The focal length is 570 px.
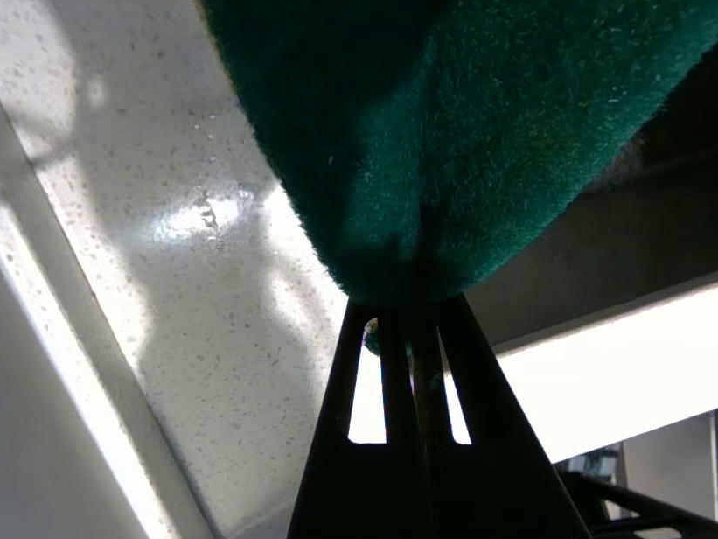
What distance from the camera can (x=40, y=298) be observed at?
11.21 inches

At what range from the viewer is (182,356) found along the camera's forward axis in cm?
33.7

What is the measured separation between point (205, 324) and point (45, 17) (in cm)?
17.5

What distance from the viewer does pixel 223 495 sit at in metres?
0.370

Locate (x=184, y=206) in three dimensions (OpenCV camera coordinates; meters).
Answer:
(-0.096, -0.035, 0.312)

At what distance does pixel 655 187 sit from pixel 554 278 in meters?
0.198

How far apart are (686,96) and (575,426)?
37.5 centimetres

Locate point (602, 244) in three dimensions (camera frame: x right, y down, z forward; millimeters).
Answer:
(203, -21, 473)

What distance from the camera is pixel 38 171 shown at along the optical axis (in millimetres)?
296

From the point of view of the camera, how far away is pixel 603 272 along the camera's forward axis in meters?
0.430

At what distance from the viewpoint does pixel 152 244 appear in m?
0.315

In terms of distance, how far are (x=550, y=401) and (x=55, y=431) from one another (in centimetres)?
30.7

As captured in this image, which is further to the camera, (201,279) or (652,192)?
(652,192)

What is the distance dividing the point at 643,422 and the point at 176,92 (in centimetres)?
37.6

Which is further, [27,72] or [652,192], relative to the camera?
[652,192]

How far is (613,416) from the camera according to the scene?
15.65 inches

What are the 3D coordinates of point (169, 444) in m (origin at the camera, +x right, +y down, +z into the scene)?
(-0.120, 0.110, 0.354)

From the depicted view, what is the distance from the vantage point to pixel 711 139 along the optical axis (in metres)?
0.566

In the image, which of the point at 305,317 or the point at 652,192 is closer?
the point at 305,317

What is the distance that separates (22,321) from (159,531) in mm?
143

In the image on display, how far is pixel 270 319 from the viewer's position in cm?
33.8
